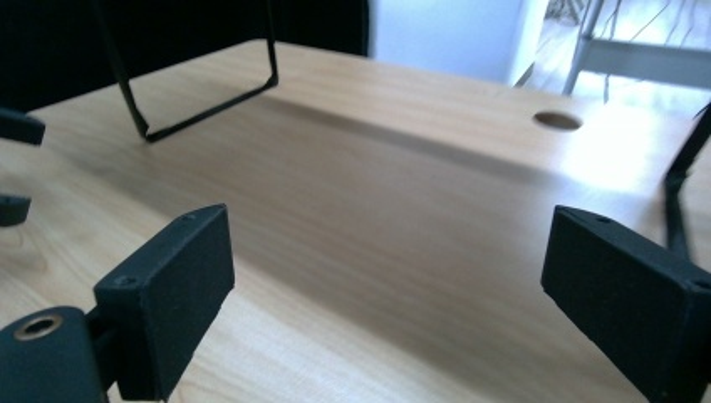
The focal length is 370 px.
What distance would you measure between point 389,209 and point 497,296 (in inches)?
4.02

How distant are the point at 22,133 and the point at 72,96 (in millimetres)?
1047

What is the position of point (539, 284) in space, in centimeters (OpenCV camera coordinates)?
(11.5, 5.1, 22.5)

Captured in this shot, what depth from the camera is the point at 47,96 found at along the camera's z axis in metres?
1.042

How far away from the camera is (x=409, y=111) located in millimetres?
426

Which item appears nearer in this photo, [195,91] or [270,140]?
[270,140]

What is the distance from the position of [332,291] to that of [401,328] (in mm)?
47

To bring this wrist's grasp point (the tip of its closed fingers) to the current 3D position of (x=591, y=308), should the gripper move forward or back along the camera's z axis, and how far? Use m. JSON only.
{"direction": "back", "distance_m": 0.032}

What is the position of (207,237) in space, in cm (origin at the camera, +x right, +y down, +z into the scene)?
(-3.4, 0.8, 8.4)

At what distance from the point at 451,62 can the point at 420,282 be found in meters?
1.748

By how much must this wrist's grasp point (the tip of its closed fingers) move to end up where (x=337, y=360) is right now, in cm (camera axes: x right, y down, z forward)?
(-1.7, 7.4, 7.8)

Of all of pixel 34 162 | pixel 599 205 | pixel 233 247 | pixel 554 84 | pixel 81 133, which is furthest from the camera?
pixel 554 84

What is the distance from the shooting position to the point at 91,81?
1.118 metres

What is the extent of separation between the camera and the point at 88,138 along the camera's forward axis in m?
0.388

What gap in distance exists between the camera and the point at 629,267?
0.232 feet

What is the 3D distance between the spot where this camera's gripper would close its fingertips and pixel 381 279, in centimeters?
12.6

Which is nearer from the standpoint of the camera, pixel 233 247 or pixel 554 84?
pixel 233 247

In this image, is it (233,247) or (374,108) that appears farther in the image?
(374,108)

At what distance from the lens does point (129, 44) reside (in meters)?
1.152

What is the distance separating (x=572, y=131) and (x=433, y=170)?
0.176 meters

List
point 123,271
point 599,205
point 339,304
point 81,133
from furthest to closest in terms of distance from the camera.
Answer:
1. point 81,133
2. point 599,205
3. point 339,304
4. point 123,271

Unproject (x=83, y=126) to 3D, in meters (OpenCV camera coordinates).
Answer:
(-0.308, -0.085, 0.410)

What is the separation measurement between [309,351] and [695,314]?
0.167 m

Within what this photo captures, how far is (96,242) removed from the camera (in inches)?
10.29

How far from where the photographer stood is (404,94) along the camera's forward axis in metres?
0.465

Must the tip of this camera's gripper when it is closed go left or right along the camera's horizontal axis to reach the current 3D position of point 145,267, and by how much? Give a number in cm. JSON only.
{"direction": "left", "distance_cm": 4.7}

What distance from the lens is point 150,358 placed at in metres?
0.063
